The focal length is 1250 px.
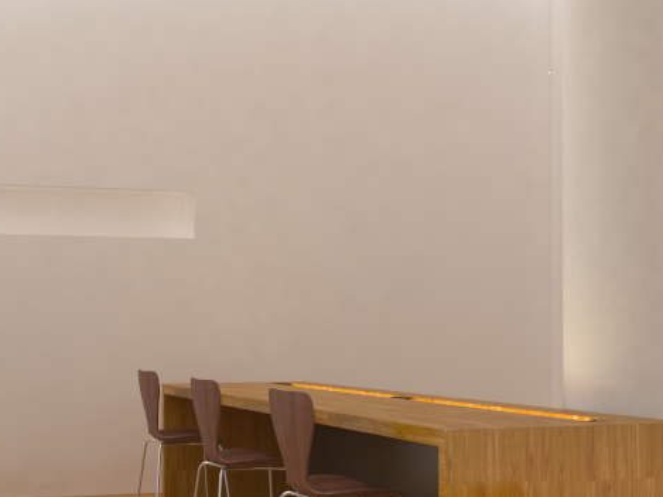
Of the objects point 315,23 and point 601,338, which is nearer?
point 601,338

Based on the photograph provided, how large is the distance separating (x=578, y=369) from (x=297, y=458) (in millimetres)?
1022

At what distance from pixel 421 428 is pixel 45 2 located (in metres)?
4.07

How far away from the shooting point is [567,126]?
4.26 metres

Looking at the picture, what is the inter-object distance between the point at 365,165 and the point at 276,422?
3.51 m

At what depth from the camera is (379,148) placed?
23.9 ft

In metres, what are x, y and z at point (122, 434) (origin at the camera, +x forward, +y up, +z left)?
(6.63, -1.00, 1.12)

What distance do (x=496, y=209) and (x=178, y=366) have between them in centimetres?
215

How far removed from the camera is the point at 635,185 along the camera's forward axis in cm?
408

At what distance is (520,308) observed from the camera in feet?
24.8

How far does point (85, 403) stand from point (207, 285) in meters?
0.92

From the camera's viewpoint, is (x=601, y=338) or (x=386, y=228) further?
(x=386, y=228)

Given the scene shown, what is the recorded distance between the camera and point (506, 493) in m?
3.34

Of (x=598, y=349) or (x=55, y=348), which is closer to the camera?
(x=598, y=349)

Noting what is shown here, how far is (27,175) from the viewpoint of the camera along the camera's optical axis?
21.5 feet

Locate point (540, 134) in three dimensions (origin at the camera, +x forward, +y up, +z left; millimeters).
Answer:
(7673, 679, -1256)

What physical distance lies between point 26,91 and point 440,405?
3273mm

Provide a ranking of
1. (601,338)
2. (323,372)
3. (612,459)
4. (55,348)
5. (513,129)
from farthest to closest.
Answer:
(513,129) > (323,372) > (55,348) > (601,338) > (612,459)

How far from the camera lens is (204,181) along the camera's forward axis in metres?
6.89

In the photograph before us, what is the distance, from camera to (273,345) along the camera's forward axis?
697 cm

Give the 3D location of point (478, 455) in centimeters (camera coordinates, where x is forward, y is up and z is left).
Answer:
(332, -55, -39)

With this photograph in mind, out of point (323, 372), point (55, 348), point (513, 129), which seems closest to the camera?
point (55, 348)

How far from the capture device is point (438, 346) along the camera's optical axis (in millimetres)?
7342
